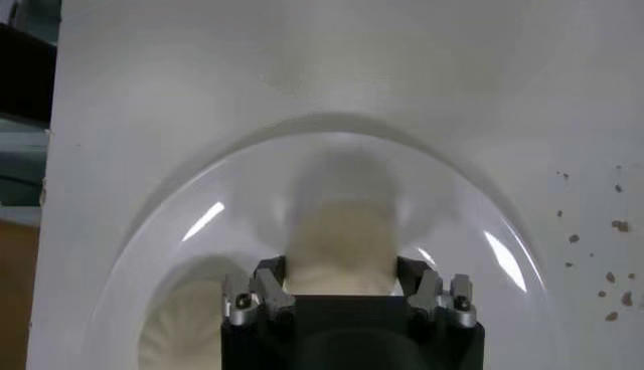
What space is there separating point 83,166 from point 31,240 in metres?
0.998

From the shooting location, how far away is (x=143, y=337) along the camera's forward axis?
21.5 centimetres

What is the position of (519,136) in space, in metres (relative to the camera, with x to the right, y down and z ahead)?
(0.158, -0.041, 0.267)

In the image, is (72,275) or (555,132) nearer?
(72,275)

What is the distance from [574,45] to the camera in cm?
27.6

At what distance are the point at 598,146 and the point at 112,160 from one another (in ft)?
1.275

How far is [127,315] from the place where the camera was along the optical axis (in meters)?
0.222

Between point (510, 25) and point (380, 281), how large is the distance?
0.781 ft

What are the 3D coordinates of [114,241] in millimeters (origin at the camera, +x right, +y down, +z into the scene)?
(-158, 41, 244)

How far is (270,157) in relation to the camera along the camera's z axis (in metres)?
0.234

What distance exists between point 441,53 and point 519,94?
0.073 m

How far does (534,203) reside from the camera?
10.33 inches

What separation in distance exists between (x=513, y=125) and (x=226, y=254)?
248 millimetres

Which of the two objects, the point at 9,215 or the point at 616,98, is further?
the point at 9,215

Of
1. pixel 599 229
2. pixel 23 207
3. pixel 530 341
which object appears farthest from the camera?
pixel 23 207

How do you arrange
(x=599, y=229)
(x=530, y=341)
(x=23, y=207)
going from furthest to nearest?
(x=23, y=207) → (x=599, y=229) → (x=530, y=341)

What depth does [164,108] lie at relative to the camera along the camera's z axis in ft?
0.839

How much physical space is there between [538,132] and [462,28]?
0.106 meters

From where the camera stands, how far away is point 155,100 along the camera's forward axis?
0.840ft

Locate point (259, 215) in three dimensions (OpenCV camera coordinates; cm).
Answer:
(-4.9, 2.1, 24.0)

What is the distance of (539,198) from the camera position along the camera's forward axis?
0.863 ft

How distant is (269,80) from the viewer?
262 millimetres
